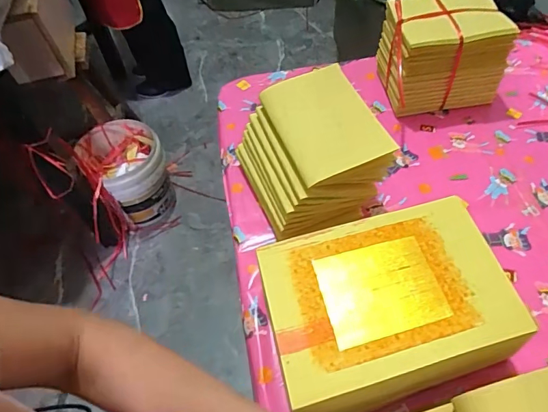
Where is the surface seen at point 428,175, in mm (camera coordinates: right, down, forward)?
(218, -42, 587)

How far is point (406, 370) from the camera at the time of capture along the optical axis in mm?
363

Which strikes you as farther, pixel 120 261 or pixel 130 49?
pixel 130 49

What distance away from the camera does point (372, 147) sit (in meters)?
0.46

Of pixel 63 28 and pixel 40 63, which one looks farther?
pixel 63 28

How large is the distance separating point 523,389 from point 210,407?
24.9 cm

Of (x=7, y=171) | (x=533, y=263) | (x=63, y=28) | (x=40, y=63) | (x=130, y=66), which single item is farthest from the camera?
(x=130, y=66)

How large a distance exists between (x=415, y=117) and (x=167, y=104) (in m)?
1.36

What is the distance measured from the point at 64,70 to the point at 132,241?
562 mm

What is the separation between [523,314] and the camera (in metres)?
0.38

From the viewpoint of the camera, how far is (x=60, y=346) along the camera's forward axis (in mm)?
342

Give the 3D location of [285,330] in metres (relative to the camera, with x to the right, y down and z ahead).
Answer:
(0.012, 0.111, 0.393)

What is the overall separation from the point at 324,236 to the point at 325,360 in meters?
0.12

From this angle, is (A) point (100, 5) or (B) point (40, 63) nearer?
(B) point (40, 63)

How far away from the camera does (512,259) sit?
19.95 inches

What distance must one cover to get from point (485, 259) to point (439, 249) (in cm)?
4.6

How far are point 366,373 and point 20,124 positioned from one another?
4.044 ft

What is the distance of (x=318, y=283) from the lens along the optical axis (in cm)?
41.5

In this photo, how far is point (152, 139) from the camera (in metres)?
1.40

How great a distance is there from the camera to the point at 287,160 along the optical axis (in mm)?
484

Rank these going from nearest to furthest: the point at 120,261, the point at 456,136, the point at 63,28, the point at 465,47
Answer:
1. the point at 465,47
2. the point at 456,136
3. the point at 120,261
4. the point at 63,28

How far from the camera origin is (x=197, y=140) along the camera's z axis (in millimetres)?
1720

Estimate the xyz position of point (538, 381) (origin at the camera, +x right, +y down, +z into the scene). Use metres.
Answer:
(0.215, 0.143, 0.340)
